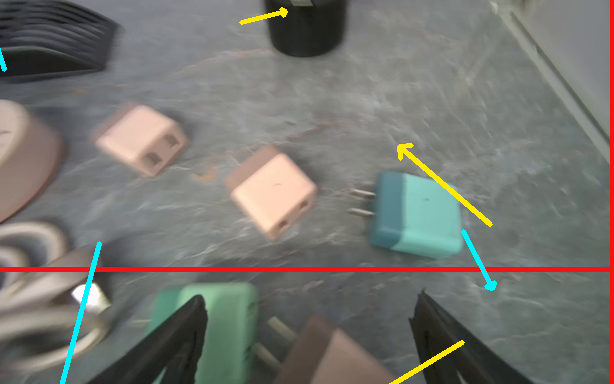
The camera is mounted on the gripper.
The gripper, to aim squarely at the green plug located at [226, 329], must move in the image down.
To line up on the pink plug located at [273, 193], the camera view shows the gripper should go up.
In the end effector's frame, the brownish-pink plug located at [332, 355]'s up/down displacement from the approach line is eighteen millimetres down.
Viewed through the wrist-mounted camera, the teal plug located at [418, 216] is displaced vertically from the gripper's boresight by eighteen millimetres up.
